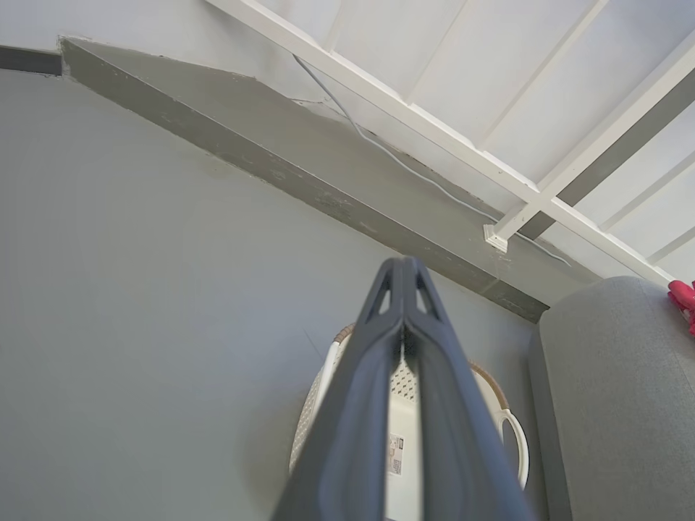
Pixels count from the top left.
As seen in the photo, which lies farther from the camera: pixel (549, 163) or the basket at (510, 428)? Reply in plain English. Pixel (549, 163) is the more distant one.
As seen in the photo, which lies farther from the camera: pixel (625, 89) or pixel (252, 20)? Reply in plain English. Pixel (625, 89) is the more distant one.
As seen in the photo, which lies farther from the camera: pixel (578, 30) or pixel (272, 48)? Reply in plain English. Pixel (272, 48) is the more distant one.
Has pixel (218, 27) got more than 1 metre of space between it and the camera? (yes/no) No.
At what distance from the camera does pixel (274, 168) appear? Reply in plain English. I'd say 0.747 metres.
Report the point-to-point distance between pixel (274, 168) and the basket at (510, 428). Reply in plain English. Approximately 0.632 metres.
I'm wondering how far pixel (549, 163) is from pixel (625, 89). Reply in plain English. ~0.260 metres
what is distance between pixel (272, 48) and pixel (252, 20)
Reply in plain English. That's roughly 0.149 metres.
